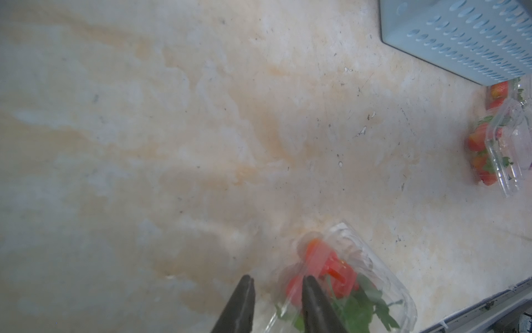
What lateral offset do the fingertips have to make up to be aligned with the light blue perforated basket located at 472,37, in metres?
0.191 m to the right

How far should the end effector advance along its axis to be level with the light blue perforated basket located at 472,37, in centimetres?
14.9 cm

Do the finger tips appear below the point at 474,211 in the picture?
yes

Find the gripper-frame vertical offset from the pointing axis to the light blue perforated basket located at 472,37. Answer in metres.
0.115 m up

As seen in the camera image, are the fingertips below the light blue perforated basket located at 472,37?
yes

